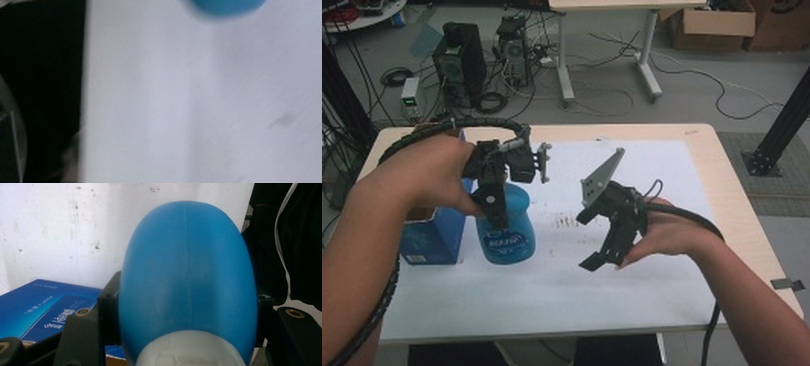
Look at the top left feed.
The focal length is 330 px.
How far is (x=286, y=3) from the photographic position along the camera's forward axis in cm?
28.8

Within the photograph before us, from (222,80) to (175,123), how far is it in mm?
53

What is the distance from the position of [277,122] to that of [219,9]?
13.4 centimetres

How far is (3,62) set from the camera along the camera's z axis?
417 millimetres

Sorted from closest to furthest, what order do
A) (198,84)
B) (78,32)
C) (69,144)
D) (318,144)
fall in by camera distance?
1. (318,144)
2. (198,84)
3. (69,144)
4. (78,32)

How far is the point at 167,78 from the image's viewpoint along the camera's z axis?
27.9 centimetres

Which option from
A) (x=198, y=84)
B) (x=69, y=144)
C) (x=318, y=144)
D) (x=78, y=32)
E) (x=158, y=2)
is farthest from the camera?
(x=78, y=32)

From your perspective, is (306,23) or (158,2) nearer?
(306,23)

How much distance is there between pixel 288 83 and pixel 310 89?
0.056ft

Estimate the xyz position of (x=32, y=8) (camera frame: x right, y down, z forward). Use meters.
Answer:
(-0.181, -0.117, 0.452)

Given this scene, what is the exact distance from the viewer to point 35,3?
0.459 meters

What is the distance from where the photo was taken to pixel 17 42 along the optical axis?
0.428 meters

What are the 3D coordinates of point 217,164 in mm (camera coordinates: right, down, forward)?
(43, 55, 247)

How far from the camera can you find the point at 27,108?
0.405 m

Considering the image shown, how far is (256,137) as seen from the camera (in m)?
0.251

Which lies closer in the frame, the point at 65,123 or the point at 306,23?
the point at 306,23

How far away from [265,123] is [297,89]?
1.49 inches

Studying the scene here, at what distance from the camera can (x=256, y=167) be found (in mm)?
243

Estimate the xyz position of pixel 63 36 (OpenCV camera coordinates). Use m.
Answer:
(-0.133, -0.074, 0.440)

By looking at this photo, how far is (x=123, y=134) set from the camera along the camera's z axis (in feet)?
0.873

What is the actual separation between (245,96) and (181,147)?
2.55 inches

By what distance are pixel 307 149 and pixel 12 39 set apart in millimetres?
375

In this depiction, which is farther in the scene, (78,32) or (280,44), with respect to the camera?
(78,32)
